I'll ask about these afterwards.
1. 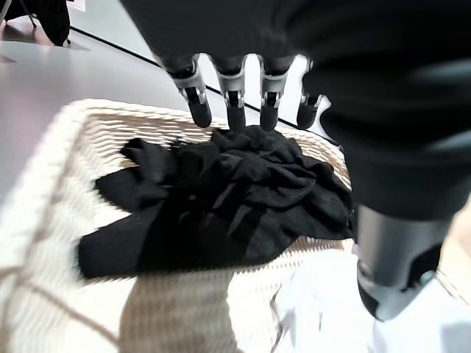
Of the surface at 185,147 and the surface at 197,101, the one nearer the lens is the surface at 197,101.
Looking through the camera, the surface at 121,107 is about 24 centimeters away.
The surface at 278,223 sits 25 centimeters from the camera.
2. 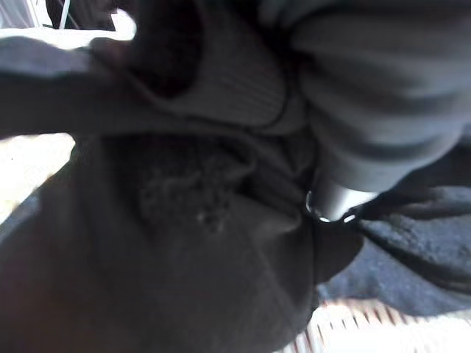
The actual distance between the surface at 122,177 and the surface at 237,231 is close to 4 centimeters.
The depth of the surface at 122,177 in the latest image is 7 centimeters.
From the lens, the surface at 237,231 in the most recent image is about 8 centimeters away.
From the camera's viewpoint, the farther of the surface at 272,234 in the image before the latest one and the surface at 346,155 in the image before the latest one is the surface at 272,234 in the image before the latest one.
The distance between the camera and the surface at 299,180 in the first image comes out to 27 centimeters.
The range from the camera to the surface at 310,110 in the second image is 7 centimeters.
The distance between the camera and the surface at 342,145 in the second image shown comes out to 7 centimeters.
